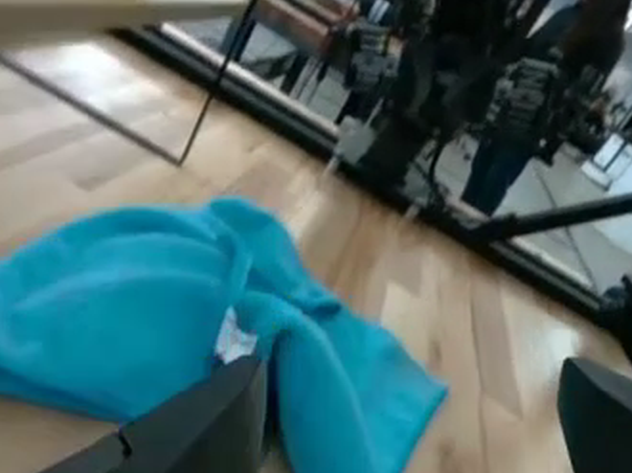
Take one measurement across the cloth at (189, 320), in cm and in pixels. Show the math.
Actual size ≈ 27.6 cm
Edge pixels: (4, 258), (440, 405)
Apparent size = √((440 - 4)² + (405 - 258)²) = 460 px
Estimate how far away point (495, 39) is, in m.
0.575
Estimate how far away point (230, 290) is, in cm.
30.2
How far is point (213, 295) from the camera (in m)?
0.298
